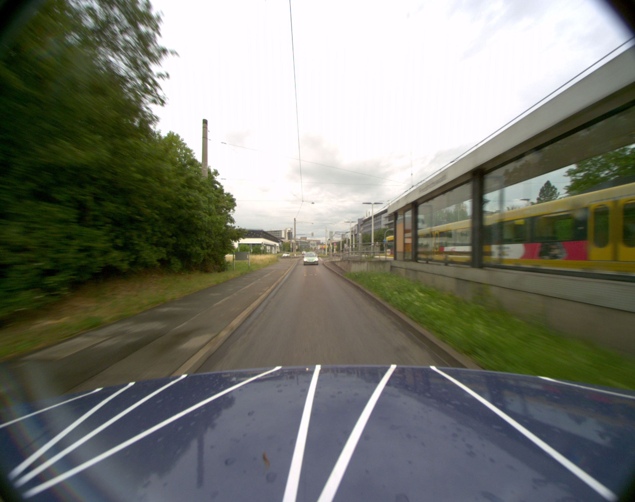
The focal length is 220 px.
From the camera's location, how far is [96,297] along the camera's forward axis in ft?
19.4

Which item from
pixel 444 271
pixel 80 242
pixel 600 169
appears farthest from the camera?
pixel 600 169

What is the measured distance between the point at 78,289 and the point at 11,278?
3.05m

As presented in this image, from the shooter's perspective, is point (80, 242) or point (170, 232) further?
point (170, 232)

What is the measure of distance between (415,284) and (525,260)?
6.09m

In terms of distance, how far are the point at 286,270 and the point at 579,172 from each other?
108ft

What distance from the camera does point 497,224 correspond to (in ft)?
15.2

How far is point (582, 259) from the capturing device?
26.0 feet

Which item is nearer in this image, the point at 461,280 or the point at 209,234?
the point at 461,280

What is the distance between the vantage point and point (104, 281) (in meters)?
6.96

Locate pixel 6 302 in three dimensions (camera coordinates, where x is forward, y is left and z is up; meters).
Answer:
(3.73, 5.23, -0.83)

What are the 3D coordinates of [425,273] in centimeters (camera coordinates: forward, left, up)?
(756, -360, -67)

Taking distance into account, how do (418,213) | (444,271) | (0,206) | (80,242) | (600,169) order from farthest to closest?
(600,169)
(418,213)
(444,271)
(80,242)
(0,206)

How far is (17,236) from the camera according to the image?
3579 mm

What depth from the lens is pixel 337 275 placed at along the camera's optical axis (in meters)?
14.1

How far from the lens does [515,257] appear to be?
35.0 feet

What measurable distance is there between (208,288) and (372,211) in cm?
1156

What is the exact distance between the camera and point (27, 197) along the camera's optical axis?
3693 millimetres

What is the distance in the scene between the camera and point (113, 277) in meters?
7.30

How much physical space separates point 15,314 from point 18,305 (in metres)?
0.16

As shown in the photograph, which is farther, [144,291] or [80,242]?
[144,291]

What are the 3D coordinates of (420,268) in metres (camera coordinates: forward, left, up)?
(8.04, -3.65, -0.53)

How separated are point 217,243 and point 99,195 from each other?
24.3 ft
